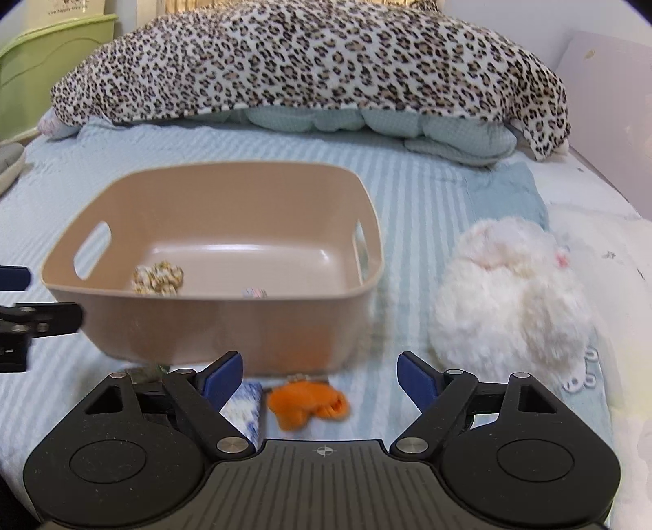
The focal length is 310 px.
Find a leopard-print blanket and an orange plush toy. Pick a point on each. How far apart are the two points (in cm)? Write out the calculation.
Leopard-print blanket: pixel (310, 65), depth ~ 53.0 cm
Orange plush toy: pixel (307, 405), depth ~ 22.7 cm
Difference in the image plane ~ 56.8 cm
Depth difference = 53.0 - 22.7 = 30.3 cm
Total distance = sqrt(difference in the image plane**2 + depth difference**2) = sqrt(56.8**2 + 30.3**2) = 64.4 cm
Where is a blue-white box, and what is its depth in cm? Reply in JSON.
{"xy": [247, 409], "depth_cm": 22.6}
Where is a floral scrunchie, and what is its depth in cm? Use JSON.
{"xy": [158, 277], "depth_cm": 31.6}
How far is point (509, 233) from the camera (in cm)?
26.8
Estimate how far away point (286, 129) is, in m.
0.68
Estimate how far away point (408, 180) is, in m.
0.55
